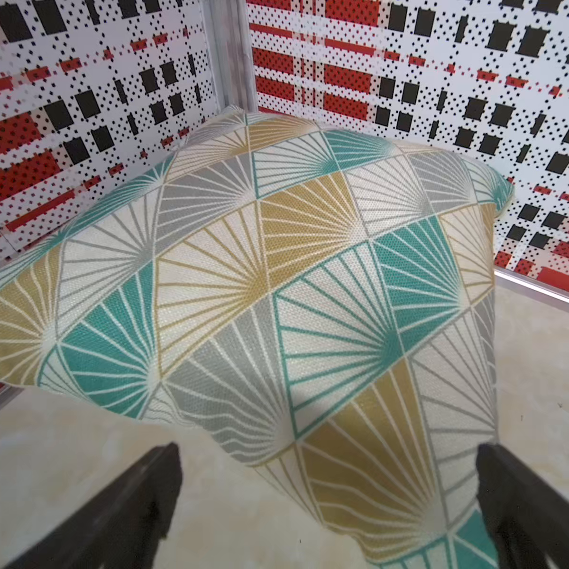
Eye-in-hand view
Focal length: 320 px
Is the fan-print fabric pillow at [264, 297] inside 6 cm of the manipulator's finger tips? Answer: no
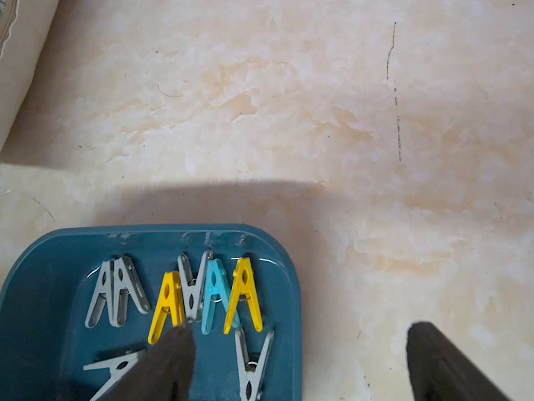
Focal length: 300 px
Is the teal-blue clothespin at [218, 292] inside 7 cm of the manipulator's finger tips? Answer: no
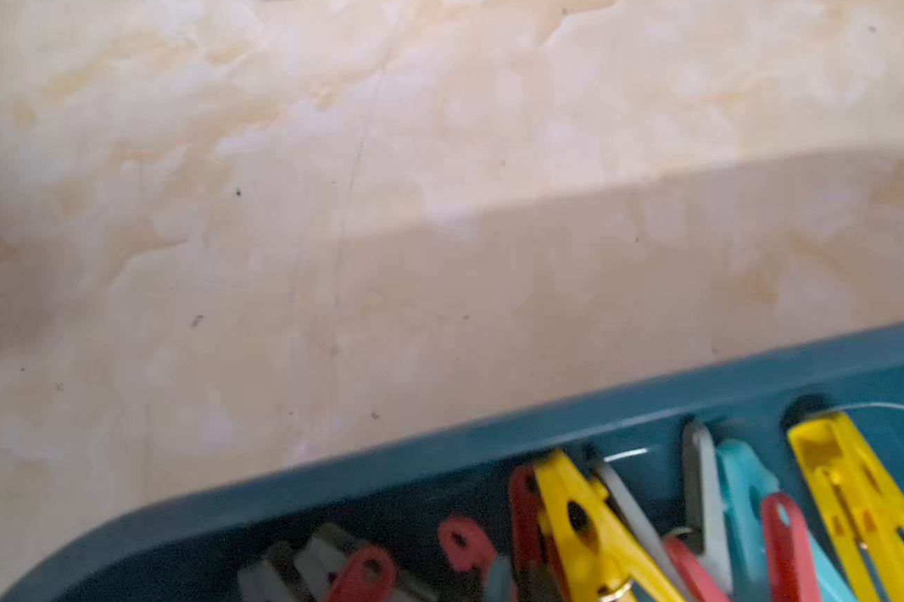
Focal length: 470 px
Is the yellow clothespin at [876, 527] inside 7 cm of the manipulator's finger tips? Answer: no
